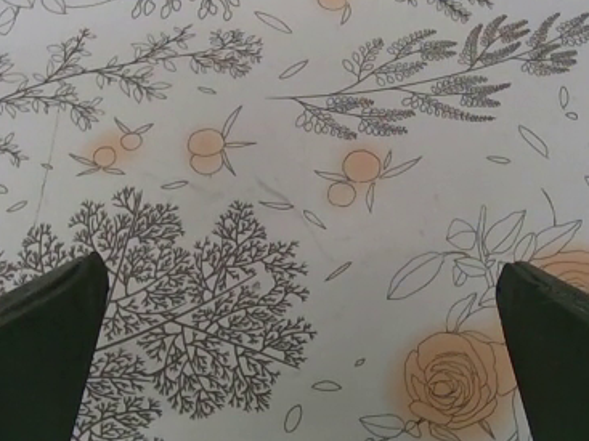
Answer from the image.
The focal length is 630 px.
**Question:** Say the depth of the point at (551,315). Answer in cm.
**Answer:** Approximately 11.8 centimetres.

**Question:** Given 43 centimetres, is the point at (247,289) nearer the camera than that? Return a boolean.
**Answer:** True

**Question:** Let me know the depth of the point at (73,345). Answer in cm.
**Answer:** Approximately 13.3 centimetres.

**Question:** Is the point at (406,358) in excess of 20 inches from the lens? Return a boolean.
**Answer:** False

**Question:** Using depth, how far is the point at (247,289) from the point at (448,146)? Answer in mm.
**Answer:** Approximately 75 millimetres.

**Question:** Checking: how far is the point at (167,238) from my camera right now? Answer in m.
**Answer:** Approximately 0.182 metres.

